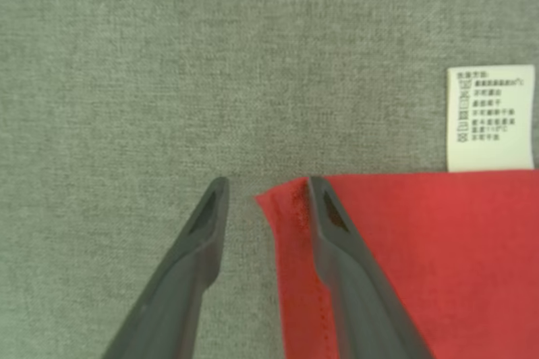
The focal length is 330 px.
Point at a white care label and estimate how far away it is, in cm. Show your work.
Location: (489, 137)
Edge pixels: (491, 66), (491, 169)
Size in pixels = 169 - 66 = 103 px
Real size ≈ 2.9 cm
Depth = focal length * real size / size in pixels = 330 * 2.9 / 103 = 9.3 cm
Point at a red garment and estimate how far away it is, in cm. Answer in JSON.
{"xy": [537, 260], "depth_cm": 10.2}
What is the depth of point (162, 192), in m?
0.101
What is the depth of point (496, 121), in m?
0.091
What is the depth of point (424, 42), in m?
0.088
